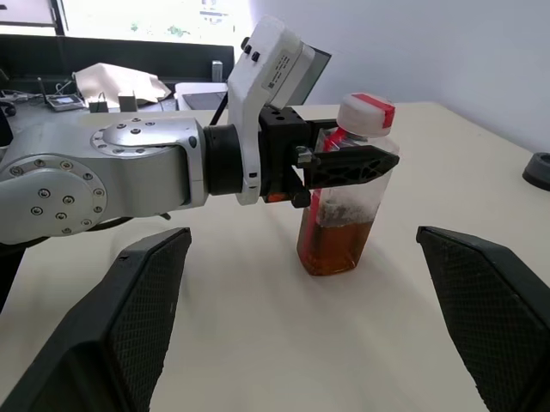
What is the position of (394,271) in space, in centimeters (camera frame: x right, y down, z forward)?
(12.0, 6.2, 32.5)

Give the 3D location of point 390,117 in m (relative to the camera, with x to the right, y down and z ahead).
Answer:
(0.080, -0.059, 0.224)

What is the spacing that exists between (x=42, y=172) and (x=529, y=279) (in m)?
0.215

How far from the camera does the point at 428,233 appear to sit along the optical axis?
0.099 meters

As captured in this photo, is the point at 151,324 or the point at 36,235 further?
the point at 36,235

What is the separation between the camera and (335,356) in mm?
252

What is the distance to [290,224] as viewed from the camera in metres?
0.371

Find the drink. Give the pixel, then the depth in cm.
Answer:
[333,242], 29.3 cm

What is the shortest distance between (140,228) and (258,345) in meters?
0.176

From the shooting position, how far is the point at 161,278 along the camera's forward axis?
7.9cm

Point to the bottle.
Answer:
(345,210)

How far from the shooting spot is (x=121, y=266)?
0.073 m

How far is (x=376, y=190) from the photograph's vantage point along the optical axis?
0.859 feet

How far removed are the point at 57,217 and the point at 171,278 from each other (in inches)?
6.01

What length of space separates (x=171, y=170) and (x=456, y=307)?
0.174m

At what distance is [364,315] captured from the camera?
28.2 cm

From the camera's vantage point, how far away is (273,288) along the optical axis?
0.299 metres

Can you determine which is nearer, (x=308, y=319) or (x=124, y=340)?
(x=124, y=340)
